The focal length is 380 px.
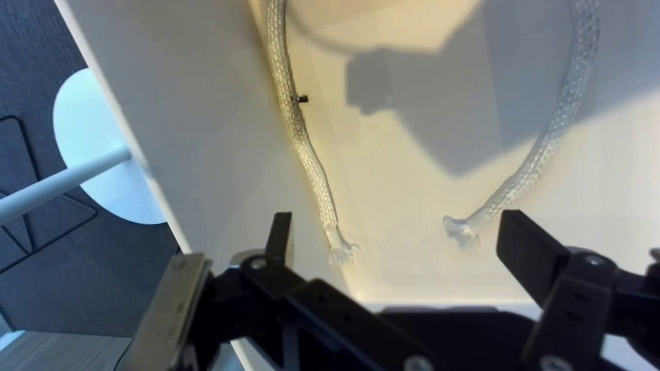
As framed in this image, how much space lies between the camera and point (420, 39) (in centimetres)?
27.3

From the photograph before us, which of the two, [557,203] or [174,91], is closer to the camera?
[174,91]

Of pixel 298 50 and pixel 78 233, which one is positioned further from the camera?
pixel 78 233

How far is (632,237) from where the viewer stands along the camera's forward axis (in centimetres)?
28.0

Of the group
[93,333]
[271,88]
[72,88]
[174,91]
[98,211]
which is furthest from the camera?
[93,333]

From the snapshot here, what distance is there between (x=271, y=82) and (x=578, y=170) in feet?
0.806

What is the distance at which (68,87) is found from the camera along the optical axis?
1.308 metres

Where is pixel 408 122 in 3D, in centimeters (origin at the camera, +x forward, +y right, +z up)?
(30.1, 6.3, 5.0)

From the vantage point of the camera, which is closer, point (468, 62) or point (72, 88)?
point (468, 62)

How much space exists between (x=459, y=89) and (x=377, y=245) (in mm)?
159

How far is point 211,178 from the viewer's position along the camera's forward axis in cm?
24.8

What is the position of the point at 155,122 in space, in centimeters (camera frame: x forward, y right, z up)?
(21.3, -9.7, 3.6)

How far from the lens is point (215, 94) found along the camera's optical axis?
25.9cm

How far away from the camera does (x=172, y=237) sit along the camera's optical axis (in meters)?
1.465

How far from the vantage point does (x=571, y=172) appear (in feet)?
0.903

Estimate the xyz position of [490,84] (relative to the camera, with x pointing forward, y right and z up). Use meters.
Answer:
(0.269, 0.115, 0.072)

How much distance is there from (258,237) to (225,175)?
56mm

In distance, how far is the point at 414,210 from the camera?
33.1 centimetres

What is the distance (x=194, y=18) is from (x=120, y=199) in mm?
1408

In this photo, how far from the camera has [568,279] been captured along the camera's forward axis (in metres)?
0.097

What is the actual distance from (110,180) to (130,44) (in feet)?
4.656

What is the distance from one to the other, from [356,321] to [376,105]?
241 mm

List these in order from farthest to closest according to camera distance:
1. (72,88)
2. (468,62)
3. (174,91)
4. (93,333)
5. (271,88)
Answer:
(93,333) → (72,88) → (271,88) → (468,62) → (174,91)
